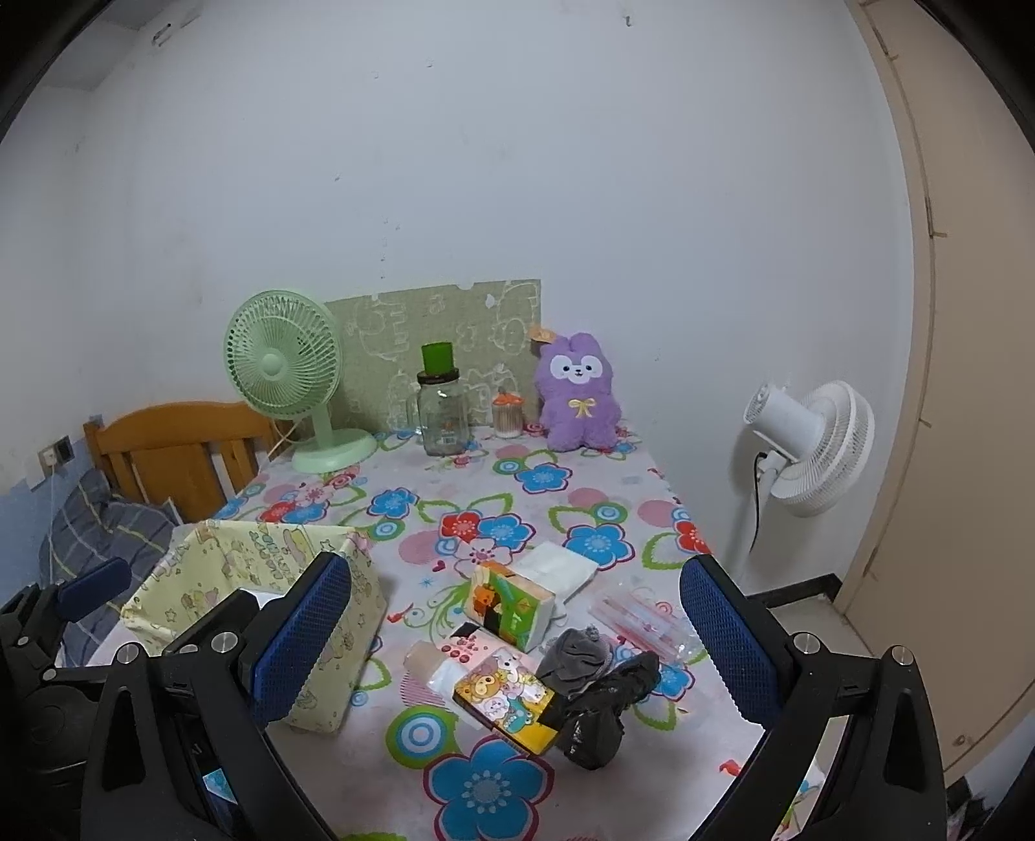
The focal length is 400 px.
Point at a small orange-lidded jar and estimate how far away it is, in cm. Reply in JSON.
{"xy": [508, 414], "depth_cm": 71.7}
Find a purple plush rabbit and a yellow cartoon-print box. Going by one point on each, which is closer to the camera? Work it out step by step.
Purple plush rabbit: at (577, 394), depth ≈ 65.9 cm
Yellow cartoon-print box: at (343, 658), depth ≈ 25.0 cm
Comparison: 25.0 < 65.9
Closer: yellow cartoon-print box
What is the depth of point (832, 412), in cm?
58.8
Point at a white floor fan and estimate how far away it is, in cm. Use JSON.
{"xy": [809, 446], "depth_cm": 61.3}
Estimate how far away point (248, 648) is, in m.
0.062
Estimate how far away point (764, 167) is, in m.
0.580
